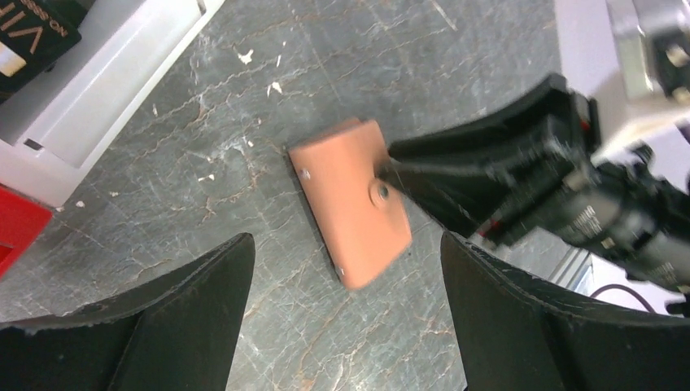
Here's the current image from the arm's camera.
Depth of the card holder at <350, 203> from the viewer?
[A] 414 mm
[B] 136 mm
[C] 722 mm
[D] 237 mm
Answer:
[D]
Depth of pixel <193, 363> from the viewer?
[A] 90 mm
[B] 42 mm
Answer:
[A]
Depth of pixel <211, 150> from the viewer?
[A] 89 mm
[B] 196 mm
Answer:
[B]
